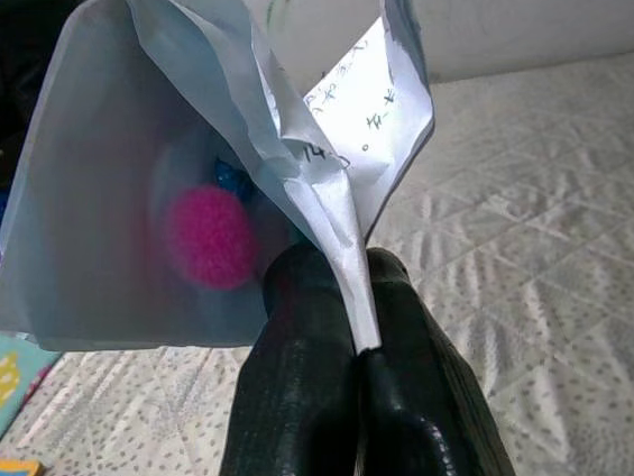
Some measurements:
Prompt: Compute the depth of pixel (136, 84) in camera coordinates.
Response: 88 mm

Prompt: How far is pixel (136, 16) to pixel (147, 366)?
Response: 607 mm

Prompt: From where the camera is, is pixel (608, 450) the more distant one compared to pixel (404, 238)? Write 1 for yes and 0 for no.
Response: 0

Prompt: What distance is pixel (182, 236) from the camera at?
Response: 99 mm

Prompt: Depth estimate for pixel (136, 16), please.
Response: 82 mm

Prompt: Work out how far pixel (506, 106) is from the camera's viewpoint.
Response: 1048 mm

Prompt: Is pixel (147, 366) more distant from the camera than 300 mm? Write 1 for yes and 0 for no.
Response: 1

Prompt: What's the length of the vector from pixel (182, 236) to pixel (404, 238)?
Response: 646 mm

